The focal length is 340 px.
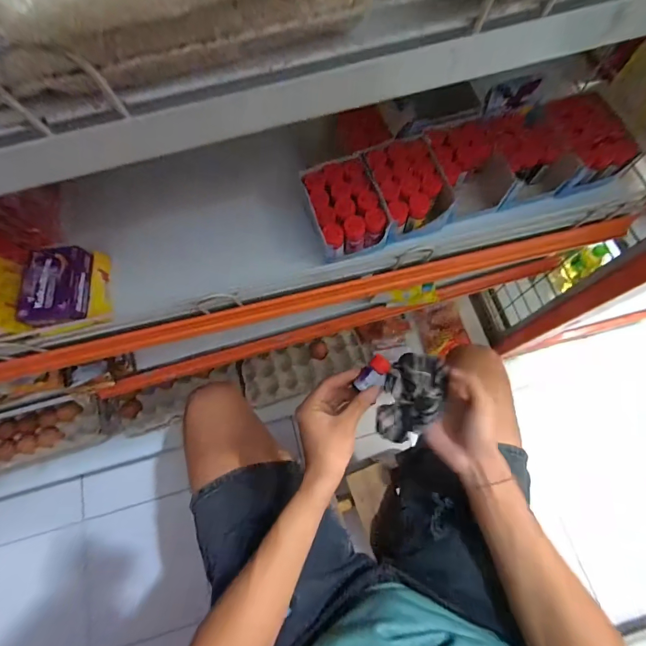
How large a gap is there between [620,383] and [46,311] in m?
1.463

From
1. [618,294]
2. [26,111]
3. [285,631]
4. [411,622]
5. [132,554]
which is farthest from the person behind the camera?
[132,554]

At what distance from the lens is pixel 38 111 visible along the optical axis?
0.165 metres

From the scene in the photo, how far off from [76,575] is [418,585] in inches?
36.50

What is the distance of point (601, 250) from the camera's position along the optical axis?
2.773ft

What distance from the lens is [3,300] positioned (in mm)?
357

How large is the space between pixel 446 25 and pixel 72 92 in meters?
0.192

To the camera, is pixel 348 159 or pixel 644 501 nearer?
pixel 348 159

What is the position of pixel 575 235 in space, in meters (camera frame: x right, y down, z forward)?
(0.325, -0.113, 0.435)

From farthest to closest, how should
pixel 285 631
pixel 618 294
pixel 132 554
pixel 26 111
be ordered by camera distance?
pixel 132 554 → pixel 618 294 → pixel 285 631 → pixel 26 111

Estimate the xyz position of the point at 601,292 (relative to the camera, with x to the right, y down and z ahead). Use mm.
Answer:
(465, -52, 563)

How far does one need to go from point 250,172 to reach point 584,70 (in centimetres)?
59.1

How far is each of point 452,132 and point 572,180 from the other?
0.152m

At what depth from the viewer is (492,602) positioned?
1.223 ft

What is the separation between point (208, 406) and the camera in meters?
0.550

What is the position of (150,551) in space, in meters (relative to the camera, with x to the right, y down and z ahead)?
(-0.452, 0.600, 0.885)

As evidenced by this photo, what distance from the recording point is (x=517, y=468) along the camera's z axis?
1.530ft

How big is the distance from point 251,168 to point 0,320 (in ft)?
1.266

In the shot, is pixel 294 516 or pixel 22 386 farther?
pixel 22 386

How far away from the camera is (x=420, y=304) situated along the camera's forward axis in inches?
23.13

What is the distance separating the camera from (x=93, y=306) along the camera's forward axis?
1.274ft

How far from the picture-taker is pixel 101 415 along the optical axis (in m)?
0.804

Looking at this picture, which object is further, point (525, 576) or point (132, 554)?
point (132, 554)
